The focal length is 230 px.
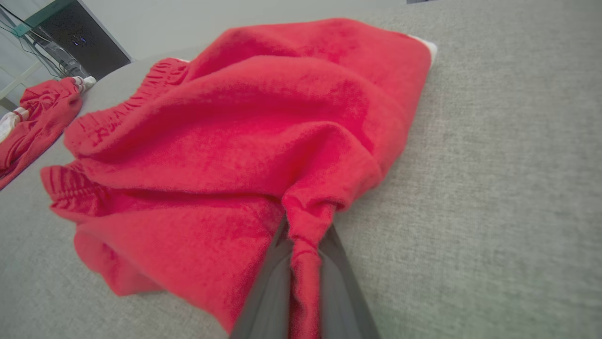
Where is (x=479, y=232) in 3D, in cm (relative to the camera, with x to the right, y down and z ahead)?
(5.6, 1.4, 7.1)

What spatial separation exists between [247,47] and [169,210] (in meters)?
0.083

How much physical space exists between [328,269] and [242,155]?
0.052 metres

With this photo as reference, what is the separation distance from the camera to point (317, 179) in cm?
8.2

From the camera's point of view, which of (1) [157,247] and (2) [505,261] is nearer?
(2) [505,261]

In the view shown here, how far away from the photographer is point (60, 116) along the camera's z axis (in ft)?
0.928

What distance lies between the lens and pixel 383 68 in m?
0.099

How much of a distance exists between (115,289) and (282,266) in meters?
0.085

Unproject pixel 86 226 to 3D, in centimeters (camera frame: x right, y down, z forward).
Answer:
(-9.6, 1.7, 10.2)

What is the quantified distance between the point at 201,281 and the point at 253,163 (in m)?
0.045

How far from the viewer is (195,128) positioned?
0.317 ft

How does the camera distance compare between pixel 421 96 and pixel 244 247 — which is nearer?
pixel 244 247

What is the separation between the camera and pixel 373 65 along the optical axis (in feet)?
0.329

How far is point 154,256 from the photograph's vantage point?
8.4 cm

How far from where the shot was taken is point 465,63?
0.372ft

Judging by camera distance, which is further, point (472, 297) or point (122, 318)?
point (122, 318)

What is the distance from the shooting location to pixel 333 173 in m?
0.081

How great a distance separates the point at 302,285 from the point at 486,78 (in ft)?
0.399

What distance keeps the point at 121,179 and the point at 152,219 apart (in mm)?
30

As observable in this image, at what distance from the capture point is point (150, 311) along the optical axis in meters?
0.097

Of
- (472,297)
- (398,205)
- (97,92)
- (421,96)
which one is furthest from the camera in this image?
(97,92)

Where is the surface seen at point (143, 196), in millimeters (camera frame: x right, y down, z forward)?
(-75, 3, 111)

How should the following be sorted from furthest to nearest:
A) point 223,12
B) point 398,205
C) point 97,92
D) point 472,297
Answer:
point 223,12
point 97,92
point 398,205
point 472,297
